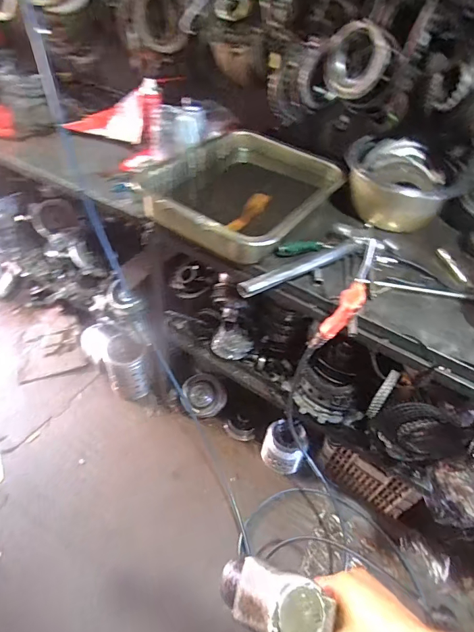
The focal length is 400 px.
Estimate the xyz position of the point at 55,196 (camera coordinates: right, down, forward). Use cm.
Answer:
(-73.2, -48.2, 162.5)

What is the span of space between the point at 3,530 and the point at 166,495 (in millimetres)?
540

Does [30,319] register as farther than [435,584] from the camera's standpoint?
Yes

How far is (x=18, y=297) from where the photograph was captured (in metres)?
2.02

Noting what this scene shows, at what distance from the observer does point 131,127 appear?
54.32 inches

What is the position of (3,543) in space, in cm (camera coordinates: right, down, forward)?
(-75.5, 73.3, 130.3)

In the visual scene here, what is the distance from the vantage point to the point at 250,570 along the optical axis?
44.4 centimetres

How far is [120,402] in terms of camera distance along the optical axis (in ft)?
5.30

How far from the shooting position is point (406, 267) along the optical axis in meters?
0.97

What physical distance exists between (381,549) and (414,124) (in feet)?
4.24

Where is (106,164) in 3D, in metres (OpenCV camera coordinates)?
(-0.452, -0.525, 1.398)

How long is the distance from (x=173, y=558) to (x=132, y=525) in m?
0.17

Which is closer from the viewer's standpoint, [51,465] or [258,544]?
[258,544]

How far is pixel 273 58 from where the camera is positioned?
1.06 m

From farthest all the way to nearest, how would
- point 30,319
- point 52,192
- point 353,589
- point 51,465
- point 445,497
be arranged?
point 30,319 → point 52,192 → point 51,465 → point 445,497 → point 353,589

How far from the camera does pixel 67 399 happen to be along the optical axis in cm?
163.8

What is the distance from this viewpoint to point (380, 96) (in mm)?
1013

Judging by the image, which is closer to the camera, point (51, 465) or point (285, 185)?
point (285, 185)

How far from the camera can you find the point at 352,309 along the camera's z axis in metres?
0.77

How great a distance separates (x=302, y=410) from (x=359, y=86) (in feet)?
2.70

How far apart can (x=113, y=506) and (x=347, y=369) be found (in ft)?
2.95

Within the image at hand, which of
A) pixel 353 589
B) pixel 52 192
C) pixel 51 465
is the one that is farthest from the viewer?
pixel 52 192

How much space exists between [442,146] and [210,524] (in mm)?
1330
